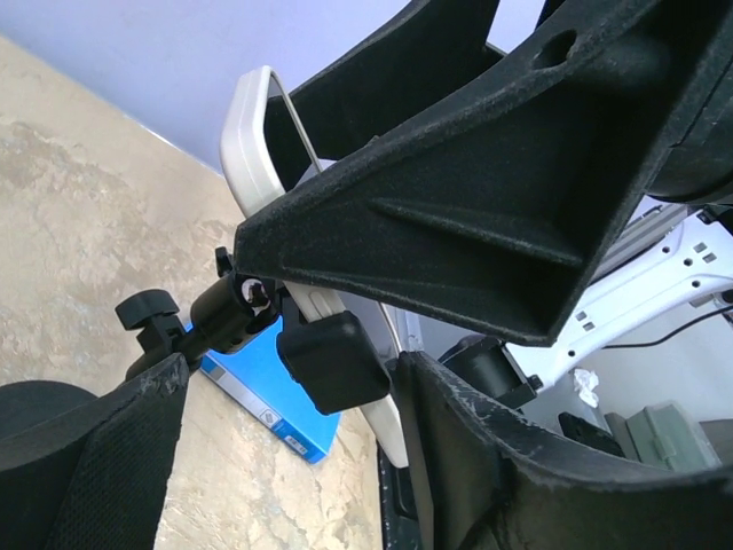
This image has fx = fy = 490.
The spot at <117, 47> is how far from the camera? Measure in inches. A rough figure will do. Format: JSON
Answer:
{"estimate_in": 21}
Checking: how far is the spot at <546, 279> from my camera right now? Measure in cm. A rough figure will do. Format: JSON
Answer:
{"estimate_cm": 12}
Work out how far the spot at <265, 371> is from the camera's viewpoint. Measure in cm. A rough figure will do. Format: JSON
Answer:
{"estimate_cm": 42}
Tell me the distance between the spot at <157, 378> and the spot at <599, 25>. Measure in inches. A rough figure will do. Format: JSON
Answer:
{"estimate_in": 5}
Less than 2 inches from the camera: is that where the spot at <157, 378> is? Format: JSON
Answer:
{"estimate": false}
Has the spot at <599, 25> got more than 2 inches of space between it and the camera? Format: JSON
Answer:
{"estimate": true}
